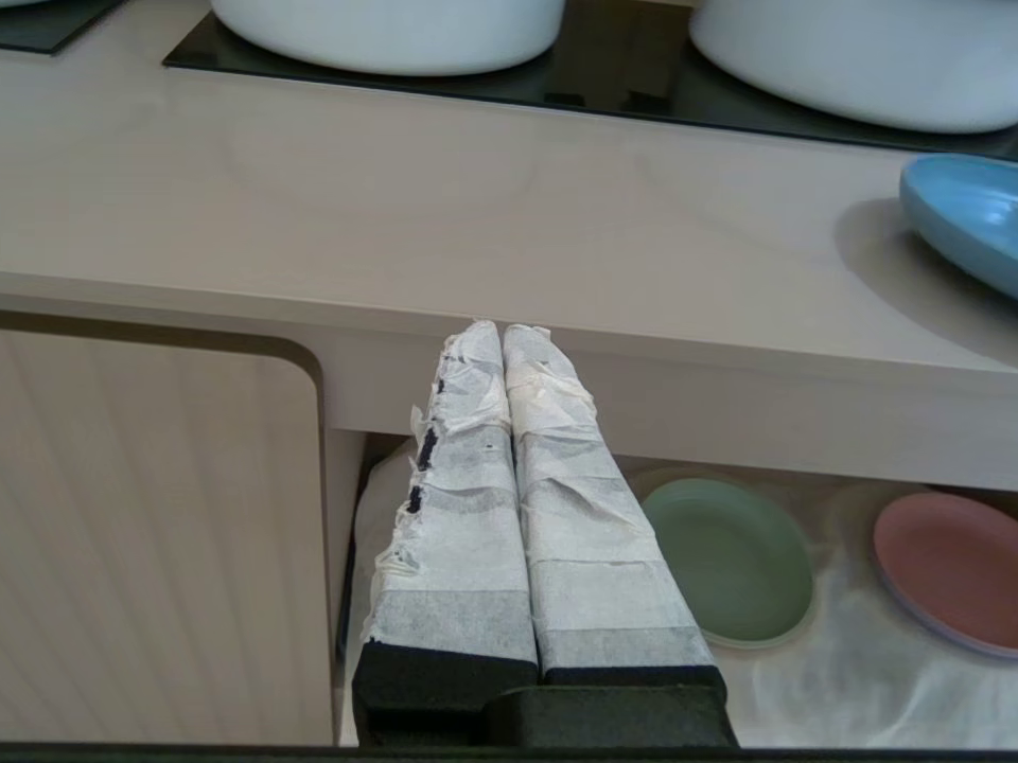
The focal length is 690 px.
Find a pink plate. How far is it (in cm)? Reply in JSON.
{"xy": [977, 571], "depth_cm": 78.1}
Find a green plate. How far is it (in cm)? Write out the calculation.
Position in the image: (735, 557)
Edge pixels: (703, 477), (777, 638)
Apparent span = √((777 - 703)² + (638 - 477)²) = 177 px
Real span ≈ 19.0 cm
Depth = focal length × real span / apparent span = 690 × 19.0 / 177 = 74.1 cm
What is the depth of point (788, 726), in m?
0.709
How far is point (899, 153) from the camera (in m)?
0.572
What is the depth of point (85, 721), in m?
0.740
